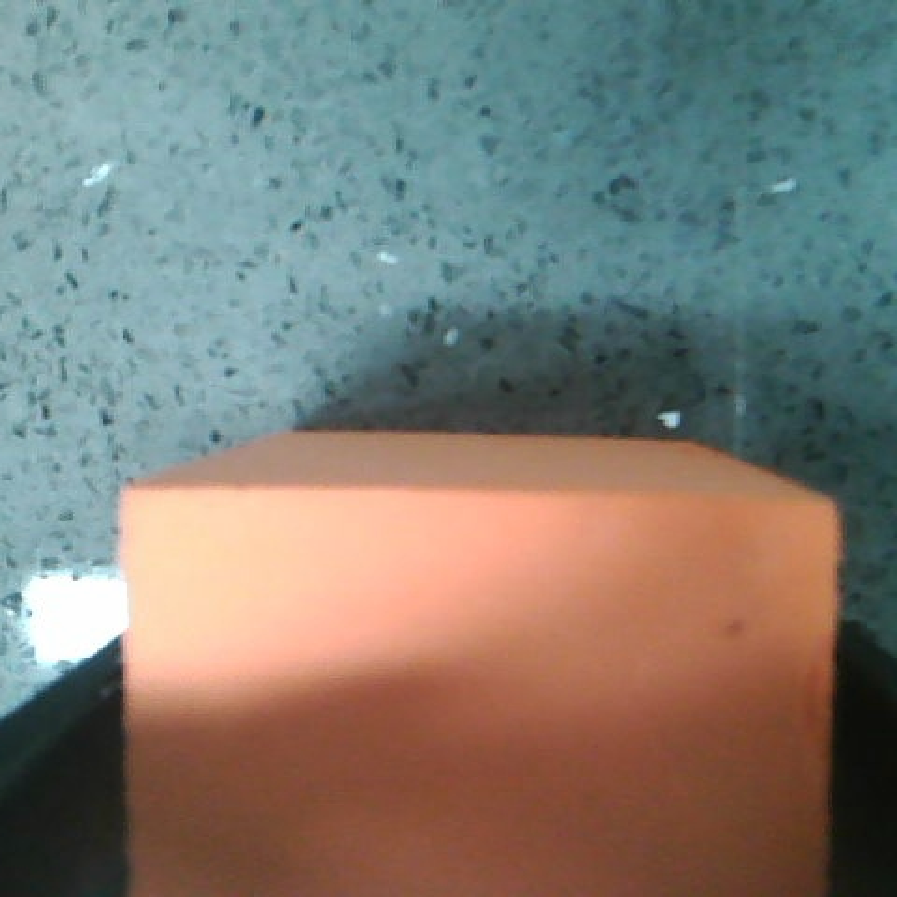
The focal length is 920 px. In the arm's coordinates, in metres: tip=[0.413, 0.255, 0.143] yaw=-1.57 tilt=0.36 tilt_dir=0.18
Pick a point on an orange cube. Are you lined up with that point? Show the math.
Orange cube: pixel (479, 617)
Where the gripper would land: (496, 679)
Offset right in the picture ≈ 0.001 m
Offset up in the picture ≈ 0.016 m
Picture right, in the arm's axes = (cos(yaw), sin(yaw)) = (cos(-1.57), sin(-1.57)) = (0.001, -1.000)
Picture up, in the arm's axes = (-sin(yaw), cos(yaw)) = (1.000, 0.001)
Move = offset right × picture right + offset up × picture up = 0.001 × (0.001, -1.000) + 0.016 × (1.000, 0.001) = (0.016, -0.001) m
Target = tip + move = (0.413, 0.255) + (0.016, -0.001) = (0.429, 0.254) m
Distance to move = √(0.016² + (-0.001)²) = 0.016 m
Lined up (within 0.02 m)? 0.016 < 0.02, so yes
